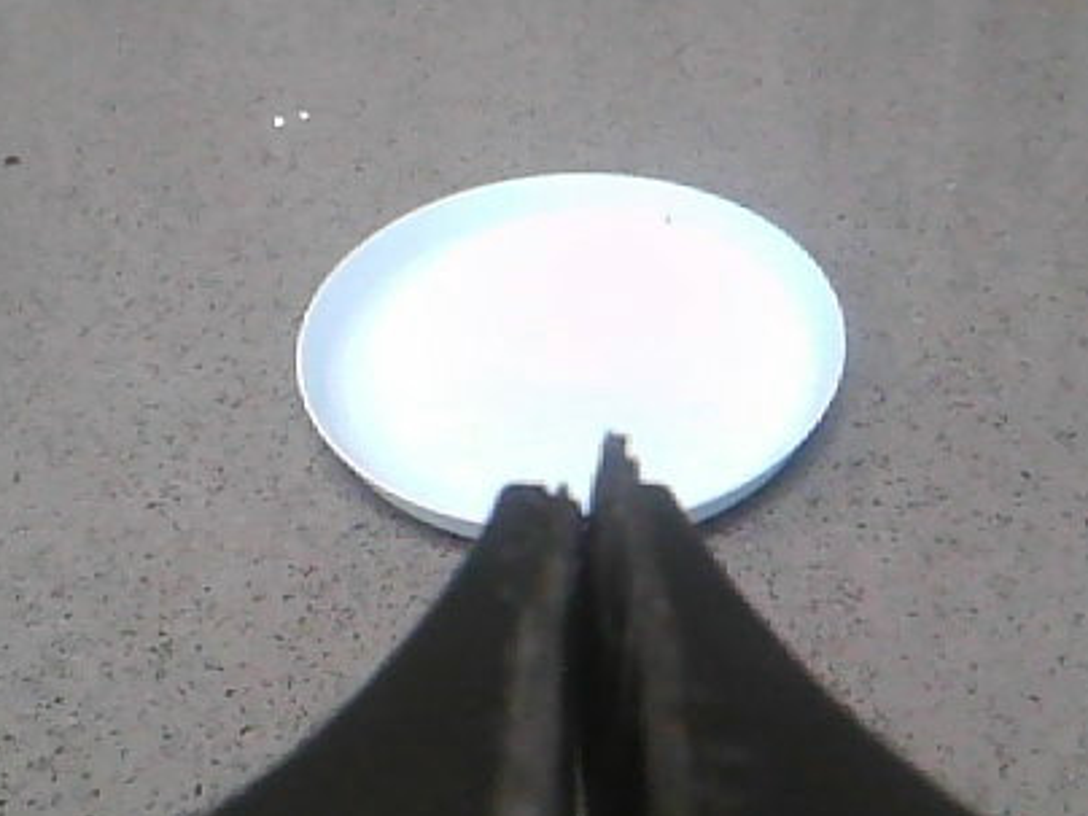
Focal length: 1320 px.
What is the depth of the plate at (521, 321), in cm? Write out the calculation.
Physical size: about 18.5 cm
Opposite edges: (297, 370), (845, 331)
Size in pixels = sqrt((845 - 297)^2 + (370 - 331)^2) = 549 px
Distance = focal length * physical size / size in pixels = 1320 * 18.5 / 549 = 44.5 cm
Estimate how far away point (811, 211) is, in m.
0.535
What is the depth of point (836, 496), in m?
0.412
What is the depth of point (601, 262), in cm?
51.1
